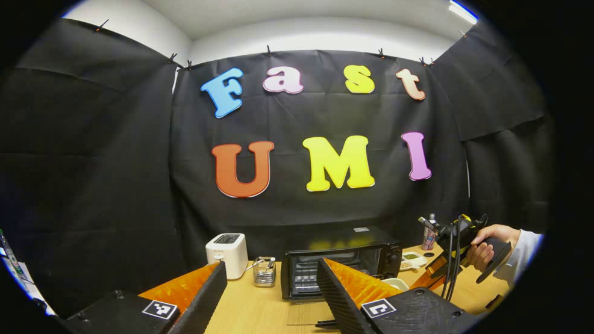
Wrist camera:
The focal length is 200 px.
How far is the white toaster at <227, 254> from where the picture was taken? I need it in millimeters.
528mm or so.

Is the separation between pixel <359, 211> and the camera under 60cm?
no

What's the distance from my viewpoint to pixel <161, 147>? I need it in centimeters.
I'd estimate 74.9cm.

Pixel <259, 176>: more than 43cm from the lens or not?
yes

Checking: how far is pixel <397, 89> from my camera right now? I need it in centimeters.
Roughly 93.3cm from the viewpoint.

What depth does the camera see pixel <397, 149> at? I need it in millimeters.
872mm, roughly.

